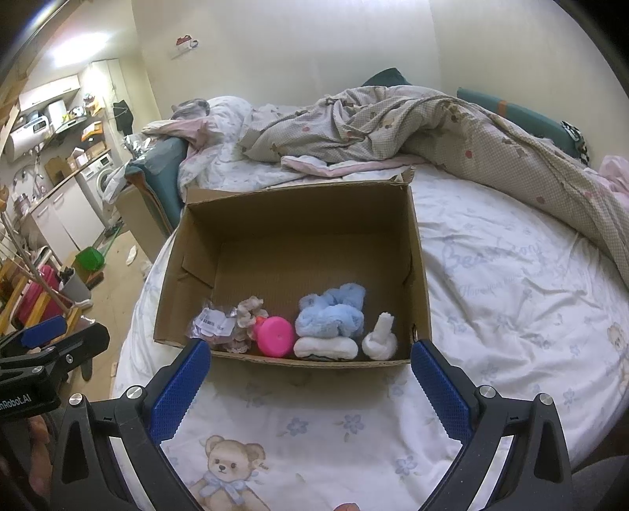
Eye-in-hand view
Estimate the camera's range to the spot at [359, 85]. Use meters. 1.229 m
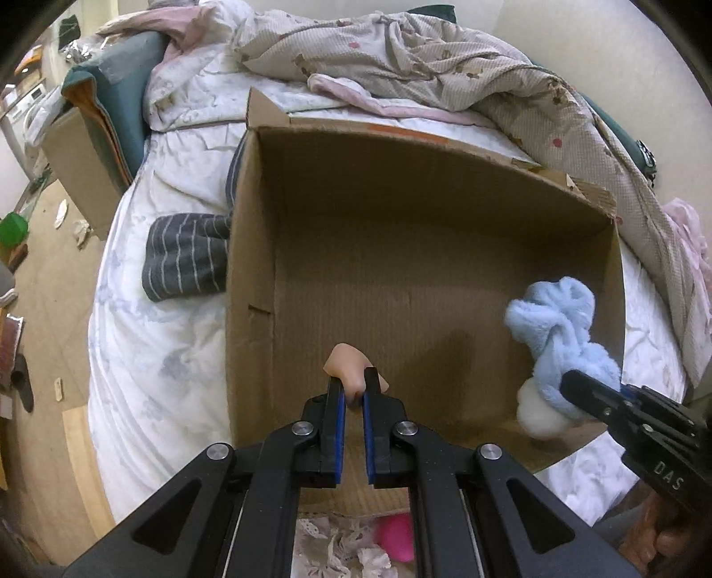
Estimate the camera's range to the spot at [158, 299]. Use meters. 0.211 m
